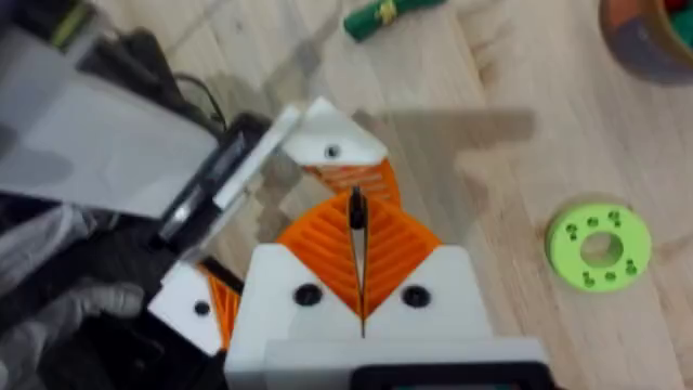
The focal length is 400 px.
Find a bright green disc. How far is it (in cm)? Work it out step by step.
Pixel: (604, 275)
Edges: (598, 204), (598, 291)
Size in pixels = 291 - 204 = 87 px
Actual size ≈ 8.5 cm
Distance from the camera = focal length * actual size / size in pixels = 400 * 8.5 / 87 = 39.1 cm
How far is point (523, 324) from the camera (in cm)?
41.3
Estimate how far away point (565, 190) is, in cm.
38.5
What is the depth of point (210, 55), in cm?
40.6
